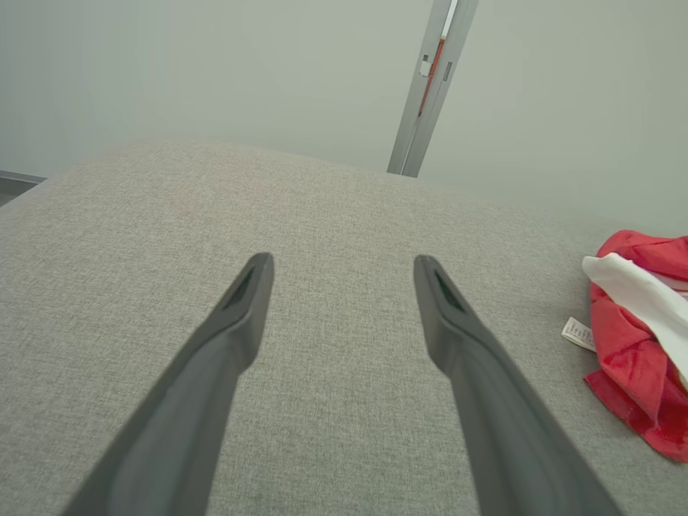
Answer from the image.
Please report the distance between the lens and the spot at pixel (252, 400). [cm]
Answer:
19.2 cm
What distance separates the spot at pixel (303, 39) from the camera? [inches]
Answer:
26.1 in
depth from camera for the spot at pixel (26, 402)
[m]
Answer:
0.167 m
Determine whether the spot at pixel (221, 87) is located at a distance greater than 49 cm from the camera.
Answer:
yes
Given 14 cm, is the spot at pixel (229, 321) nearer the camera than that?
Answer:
yes
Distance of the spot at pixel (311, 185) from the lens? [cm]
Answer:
39.6 cm
